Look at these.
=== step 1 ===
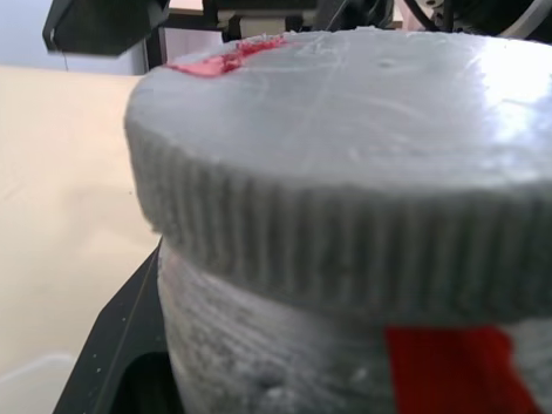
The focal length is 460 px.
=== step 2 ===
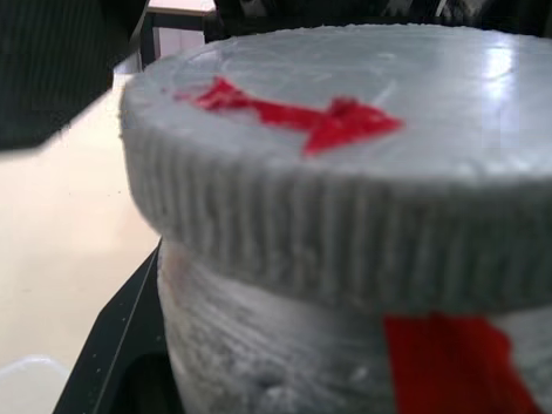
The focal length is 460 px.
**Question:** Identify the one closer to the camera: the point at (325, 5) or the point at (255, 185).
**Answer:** The point at (255, 185).

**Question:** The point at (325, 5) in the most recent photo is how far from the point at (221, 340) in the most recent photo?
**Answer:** Approx. 8.4 centimetres.

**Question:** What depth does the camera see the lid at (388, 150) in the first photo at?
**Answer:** Approx. 5.3 centimetres.

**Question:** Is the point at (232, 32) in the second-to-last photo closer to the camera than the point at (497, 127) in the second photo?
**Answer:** No.

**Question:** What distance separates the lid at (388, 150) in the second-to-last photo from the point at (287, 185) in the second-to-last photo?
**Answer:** Approx. 1.2 centimetres.

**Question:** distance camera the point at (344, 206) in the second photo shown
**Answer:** Approx. 4.8 centimetres.

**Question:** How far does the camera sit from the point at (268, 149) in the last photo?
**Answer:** Approx. 5.2 centimetres.

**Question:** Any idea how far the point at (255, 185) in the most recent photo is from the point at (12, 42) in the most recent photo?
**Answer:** Approx. 4.5 centimetres.

